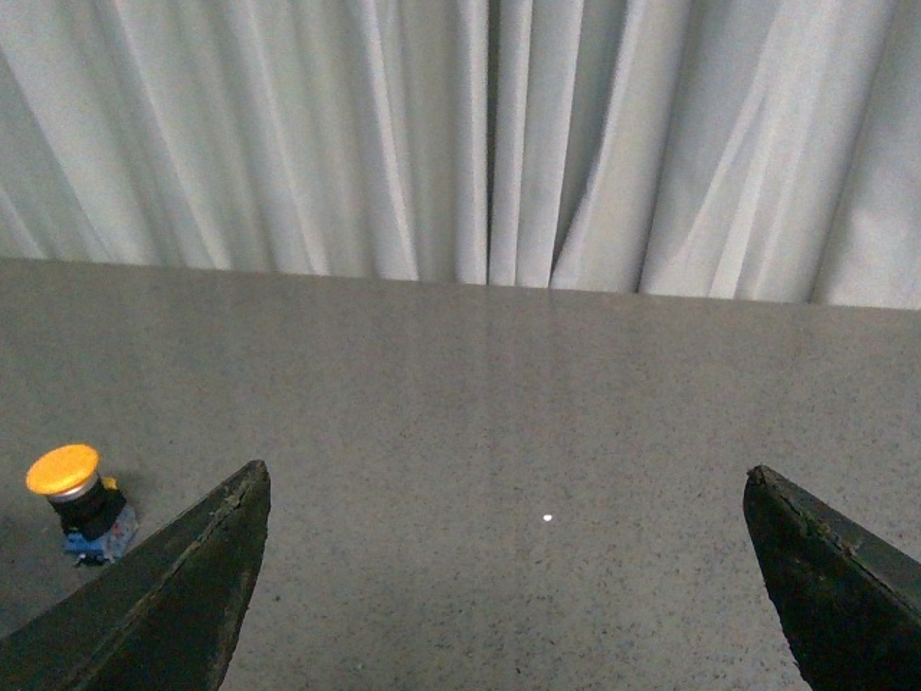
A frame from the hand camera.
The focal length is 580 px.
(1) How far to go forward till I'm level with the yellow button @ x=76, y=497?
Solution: About 16.2 cm
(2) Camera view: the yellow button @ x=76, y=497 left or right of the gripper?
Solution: Left
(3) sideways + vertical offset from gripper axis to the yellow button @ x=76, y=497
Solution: Left by 22.8 cm, then down by 16.4 cm
